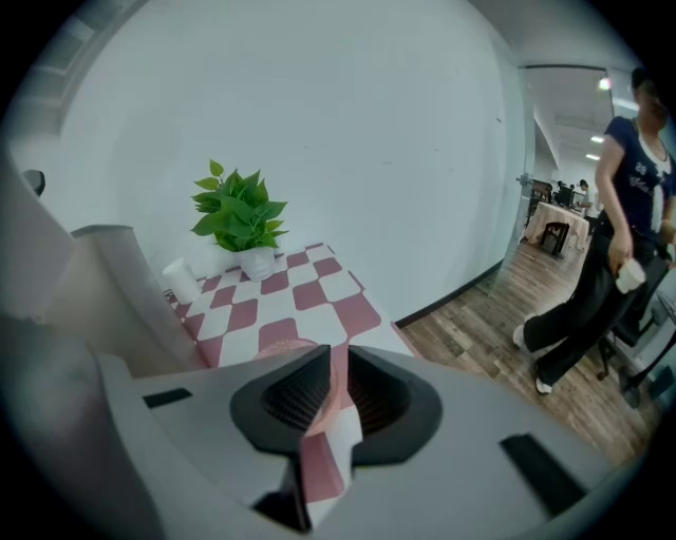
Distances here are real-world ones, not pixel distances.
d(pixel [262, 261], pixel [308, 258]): 0.137 m
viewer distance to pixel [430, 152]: 0.519 m
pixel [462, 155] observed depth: 0.572 m
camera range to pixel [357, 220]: 0.556 m
